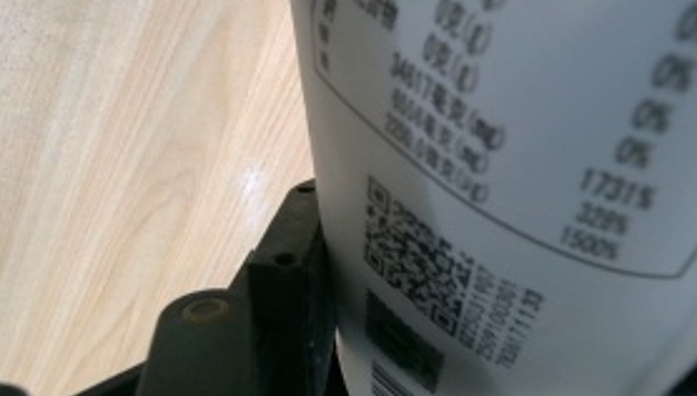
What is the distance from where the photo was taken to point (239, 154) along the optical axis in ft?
0.909

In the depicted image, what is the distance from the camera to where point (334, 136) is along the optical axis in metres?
0.066

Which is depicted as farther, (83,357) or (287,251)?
(83,357)

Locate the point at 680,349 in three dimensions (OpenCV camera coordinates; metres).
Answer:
(0.038, 0.017, 0.058)

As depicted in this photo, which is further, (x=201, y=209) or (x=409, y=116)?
(x=201, y=209)

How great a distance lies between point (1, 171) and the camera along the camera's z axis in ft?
0.630

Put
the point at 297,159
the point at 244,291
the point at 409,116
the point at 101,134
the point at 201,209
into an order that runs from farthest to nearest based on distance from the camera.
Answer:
1. the point at 297,159
2. the point at 201,209
3. the point at 101,134
4. the point at 244,291
5. the point at 409,116

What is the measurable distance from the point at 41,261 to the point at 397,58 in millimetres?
221

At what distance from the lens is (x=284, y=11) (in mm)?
238

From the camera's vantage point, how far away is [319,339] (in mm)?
83

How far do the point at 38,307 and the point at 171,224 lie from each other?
0.206ft

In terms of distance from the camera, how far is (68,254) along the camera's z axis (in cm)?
23.7

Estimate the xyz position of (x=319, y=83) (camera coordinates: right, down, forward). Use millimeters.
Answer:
(-3, -13, 63)

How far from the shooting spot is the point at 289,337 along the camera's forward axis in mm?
80

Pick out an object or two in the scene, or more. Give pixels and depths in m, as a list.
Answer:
- white packet (577, 134): 0.045 m

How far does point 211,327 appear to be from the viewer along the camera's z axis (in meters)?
0.069

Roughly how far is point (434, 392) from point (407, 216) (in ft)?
0.105

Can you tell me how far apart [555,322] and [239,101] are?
0.702ft
